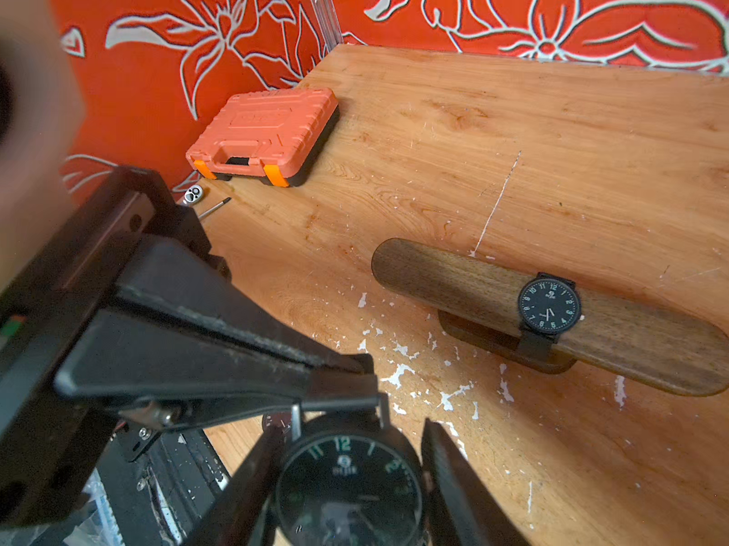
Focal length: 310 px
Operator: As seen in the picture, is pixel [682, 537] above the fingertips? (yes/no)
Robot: no
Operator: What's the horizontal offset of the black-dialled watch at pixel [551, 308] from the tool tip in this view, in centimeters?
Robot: 13.8 cm right
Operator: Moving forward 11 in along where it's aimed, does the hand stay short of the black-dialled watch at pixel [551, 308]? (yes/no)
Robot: no
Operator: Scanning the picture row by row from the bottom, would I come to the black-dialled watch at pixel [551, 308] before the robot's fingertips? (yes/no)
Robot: no
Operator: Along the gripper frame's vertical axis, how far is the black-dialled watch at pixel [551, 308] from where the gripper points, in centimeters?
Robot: 3.4 cm down
